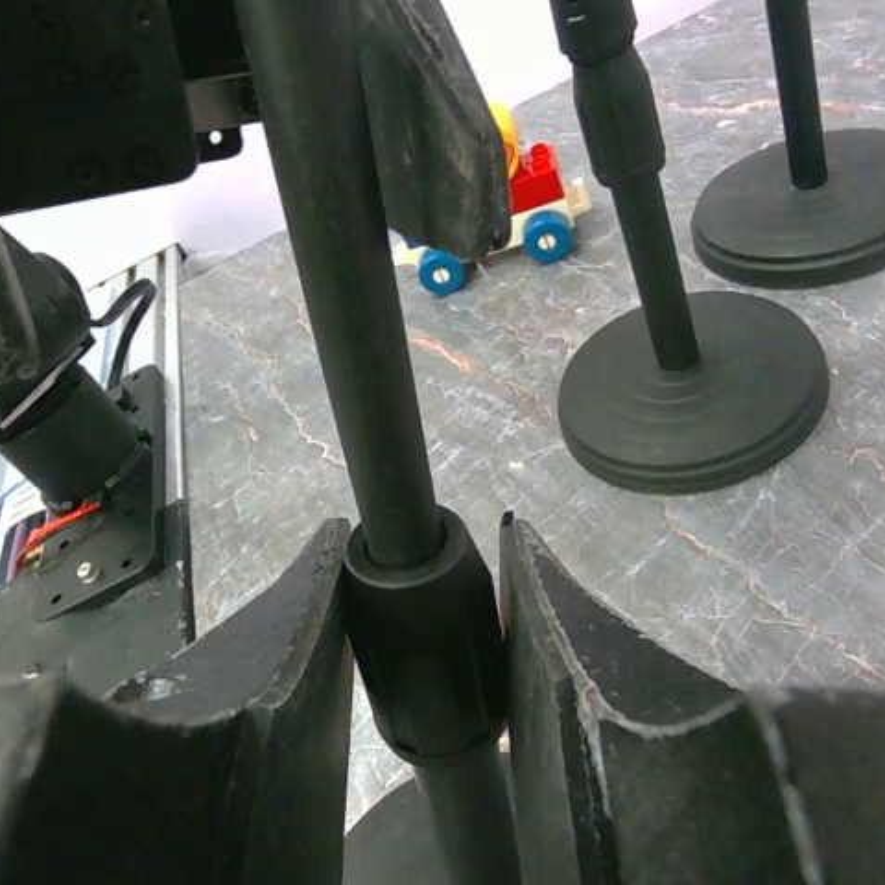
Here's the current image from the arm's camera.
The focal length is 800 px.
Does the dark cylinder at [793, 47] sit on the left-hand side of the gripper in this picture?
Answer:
no
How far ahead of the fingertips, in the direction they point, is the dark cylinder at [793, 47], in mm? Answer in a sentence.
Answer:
The approach-axis offset between the TCP and the dark cylinder at [793, 47] is 258 mm.
